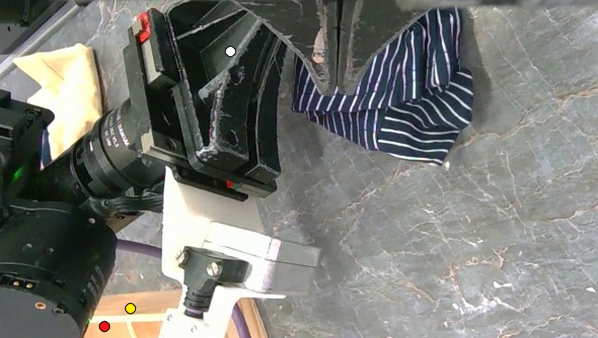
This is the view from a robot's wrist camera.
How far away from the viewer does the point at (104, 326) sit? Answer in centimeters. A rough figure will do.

about 50 centimetres

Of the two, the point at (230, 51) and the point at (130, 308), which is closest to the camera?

the point at (230, 51)

